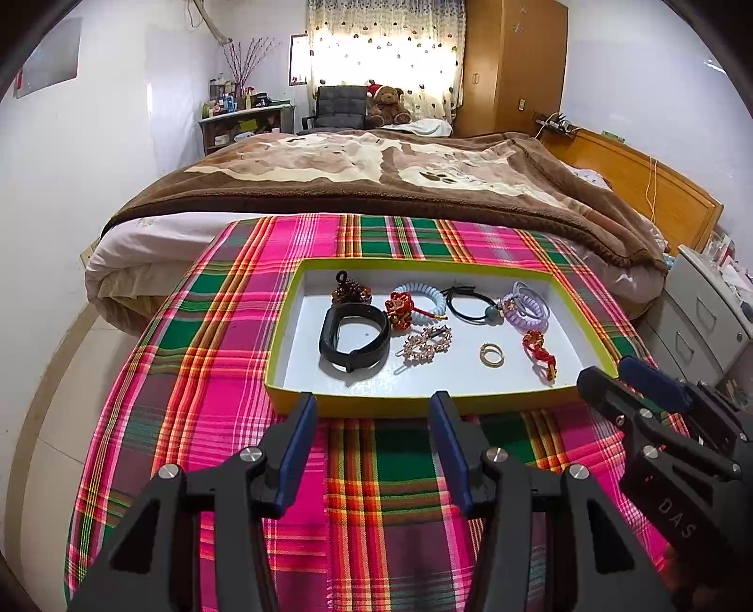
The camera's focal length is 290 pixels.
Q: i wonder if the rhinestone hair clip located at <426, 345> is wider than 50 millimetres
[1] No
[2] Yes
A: [1]
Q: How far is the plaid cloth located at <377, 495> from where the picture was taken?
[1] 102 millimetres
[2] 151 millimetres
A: [2]
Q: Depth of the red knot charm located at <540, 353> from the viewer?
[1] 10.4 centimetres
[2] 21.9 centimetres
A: [2]
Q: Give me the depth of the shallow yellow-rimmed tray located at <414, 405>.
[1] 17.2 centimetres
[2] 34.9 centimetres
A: [1]
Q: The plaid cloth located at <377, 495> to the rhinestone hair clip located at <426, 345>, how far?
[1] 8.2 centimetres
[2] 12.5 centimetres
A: [2]
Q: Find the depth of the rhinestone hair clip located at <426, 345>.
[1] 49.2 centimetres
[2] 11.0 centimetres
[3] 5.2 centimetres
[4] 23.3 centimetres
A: [4]
